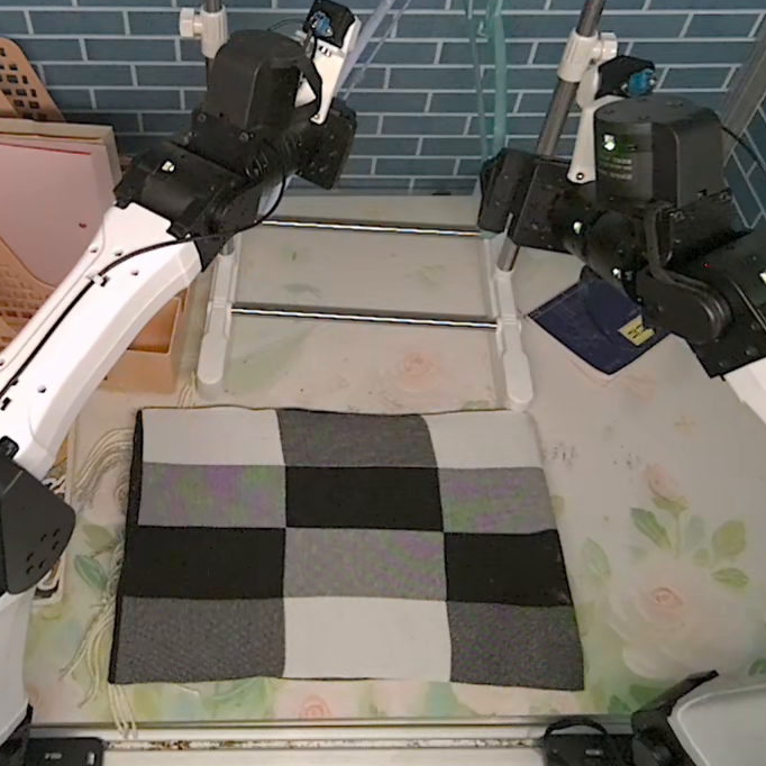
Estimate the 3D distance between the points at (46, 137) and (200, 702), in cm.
58.4
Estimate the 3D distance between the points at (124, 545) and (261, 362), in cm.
29.1
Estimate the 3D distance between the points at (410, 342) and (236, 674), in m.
0.458
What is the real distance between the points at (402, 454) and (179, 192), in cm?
51.4
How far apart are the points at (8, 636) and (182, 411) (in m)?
0.424
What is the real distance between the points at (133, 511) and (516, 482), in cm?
42.5
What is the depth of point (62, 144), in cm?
86.1
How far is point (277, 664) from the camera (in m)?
0.801
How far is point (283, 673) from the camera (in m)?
0.805
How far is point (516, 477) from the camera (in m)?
0.929
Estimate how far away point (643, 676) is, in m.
0.822
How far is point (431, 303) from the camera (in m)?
1.105
